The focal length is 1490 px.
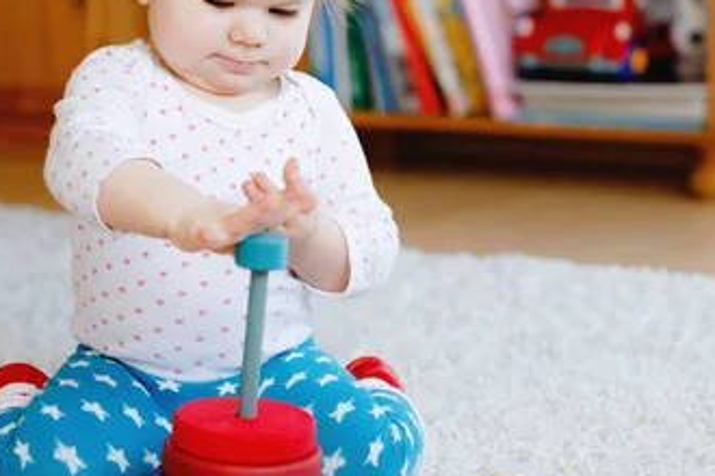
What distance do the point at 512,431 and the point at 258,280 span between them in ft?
1.23

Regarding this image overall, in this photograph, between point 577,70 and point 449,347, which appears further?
point 577,70

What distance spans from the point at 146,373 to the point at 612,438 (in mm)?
353

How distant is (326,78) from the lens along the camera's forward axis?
2.62 meters

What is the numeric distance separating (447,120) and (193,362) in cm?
152

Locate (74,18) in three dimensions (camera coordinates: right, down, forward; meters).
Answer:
(-0.56, -0.43, 2.92)

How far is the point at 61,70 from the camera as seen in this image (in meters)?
2.94

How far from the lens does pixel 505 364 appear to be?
133cm

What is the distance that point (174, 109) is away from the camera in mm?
1008

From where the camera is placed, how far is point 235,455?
83cm

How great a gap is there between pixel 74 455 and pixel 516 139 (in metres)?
1.98

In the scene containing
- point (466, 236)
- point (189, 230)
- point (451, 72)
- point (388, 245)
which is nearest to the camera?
point (189, 230)

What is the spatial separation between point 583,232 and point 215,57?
3.77 feet

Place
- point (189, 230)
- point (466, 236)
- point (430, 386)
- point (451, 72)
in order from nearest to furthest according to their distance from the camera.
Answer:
point (189, 230), point (430, 386), point (466, 236), point (451, 72)

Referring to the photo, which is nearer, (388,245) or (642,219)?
(388,245)

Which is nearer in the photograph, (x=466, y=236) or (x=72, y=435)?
(x=72, y=435)

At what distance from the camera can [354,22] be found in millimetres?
2584

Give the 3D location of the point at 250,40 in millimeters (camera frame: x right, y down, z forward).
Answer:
(-70, -129, 965)

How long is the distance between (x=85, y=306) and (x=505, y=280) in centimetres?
72

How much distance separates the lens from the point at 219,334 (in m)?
1.01

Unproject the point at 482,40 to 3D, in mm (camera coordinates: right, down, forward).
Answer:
(204, -324, 2424)

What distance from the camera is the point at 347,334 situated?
1448 millimetres

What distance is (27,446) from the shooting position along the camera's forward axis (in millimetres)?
942
